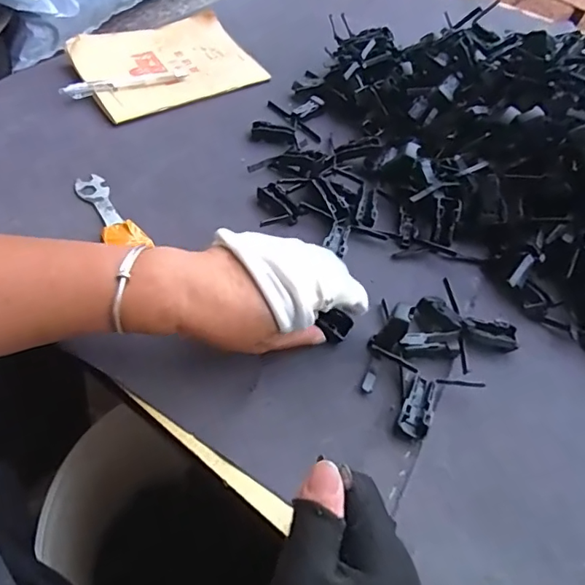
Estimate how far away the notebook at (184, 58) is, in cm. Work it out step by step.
Edge pixels: (94, 101), (251, 56)
True size: about 20.0 cm
Size in the image = sqrt((251 - 94)^2 + (101 - 56)^2) = 163 px
Focal length: about 510 px
Depth = focal length * true size / size in the image = 510 * 20.0 / 163 = 62.6 cm
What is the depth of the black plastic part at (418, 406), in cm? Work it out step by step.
Edge pixels: (421, 375), (410, 440)
True size: about 4.6 cm
Size in the image = sqrt((421 - 410)^2 + (440 - 375)^2) = 66 px
Depth = focal length * true size / size in the image = 510 * 4.6 / 66 = 35.5 cm
